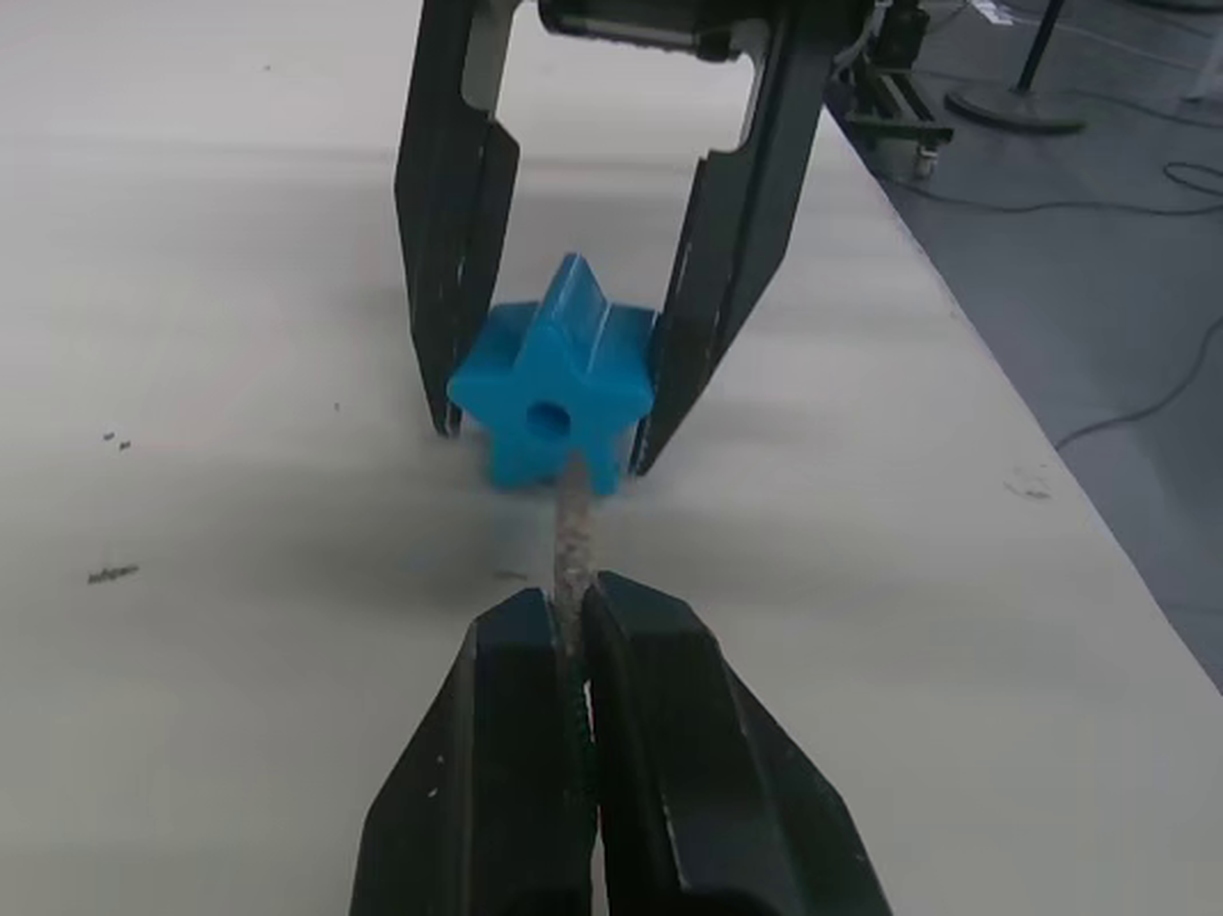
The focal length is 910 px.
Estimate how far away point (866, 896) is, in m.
0.06
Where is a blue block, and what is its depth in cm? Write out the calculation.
Position in the image: (553, 399)
Edge pixels: (502, 486), (611, 303)
Size in the image = √((611 - 502)² + (486 - 303)²) = 213 px
True size ≈ 3.7 cm
Depth = focal length · true size / size in the image = 910 · 3.7 / 213 = 15.8 cm
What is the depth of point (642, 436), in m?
0.15
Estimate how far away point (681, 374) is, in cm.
14.2
